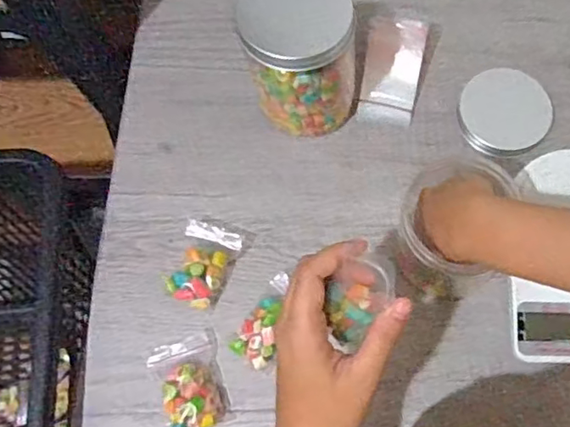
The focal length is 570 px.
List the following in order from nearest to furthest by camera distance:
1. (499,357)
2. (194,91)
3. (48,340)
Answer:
(499,357) → (194,91) → (48,340)

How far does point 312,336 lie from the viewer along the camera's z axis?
0.322 m

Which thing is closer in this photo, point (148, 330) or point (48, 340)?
point (148, 330)

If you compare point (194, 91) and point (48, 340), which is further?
point (48, 340)

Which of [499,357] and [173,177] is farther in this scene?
[173,177]

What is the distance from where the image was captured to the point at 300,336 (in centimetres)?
32.3

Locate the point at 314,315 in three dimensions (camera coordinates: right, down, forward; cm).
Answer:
(1.7, 5.7, 32.3)

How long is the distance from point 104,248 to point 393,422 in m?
0.285

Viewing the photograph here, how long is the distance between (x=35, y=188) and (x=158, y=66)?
1.177 ft

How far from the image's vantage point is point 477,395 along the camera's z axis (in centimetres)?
45.0

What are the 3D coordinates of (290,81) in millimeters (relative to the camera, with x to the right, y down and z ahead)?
(6, -103, 454)

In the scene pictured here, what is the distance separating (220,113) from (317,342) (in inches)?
11.95

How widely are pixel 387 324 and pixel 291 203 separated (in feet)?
0.739

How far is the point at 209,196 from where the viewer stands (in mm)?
535

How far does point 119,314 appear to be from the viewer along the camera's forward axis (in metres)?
0.502

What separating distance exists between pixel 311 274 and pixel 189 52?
344 mm

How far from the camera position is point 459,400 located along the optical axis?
1.475ft

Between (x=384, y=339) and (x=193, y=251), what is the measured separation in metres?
0.226

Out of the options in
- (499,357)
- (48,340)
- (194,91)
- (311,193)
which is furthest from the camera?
(48,340)

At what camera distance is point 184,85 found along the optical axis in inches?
22.71

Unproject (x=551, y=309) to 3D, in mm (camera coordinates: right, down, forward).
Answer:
(217, 79, 440)

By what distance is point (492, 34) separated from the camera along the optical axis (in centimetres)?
56.7

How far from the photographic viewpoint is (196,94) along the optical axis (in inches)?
22.55
